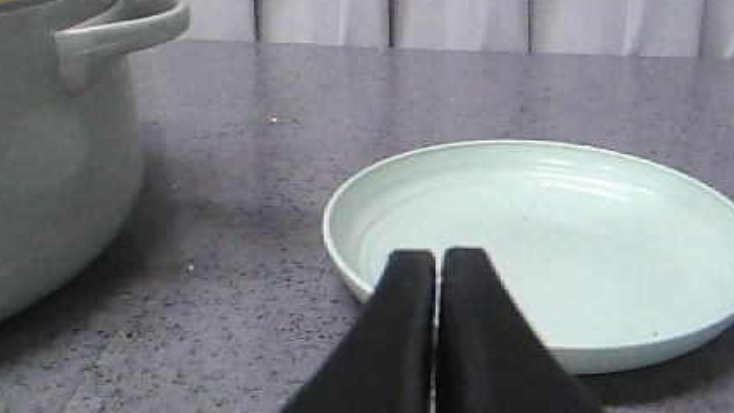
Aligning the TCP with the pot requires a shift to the left.
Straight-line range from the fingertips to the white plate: 29.6 cm.
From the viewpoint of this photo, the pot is 31.2 cm away.
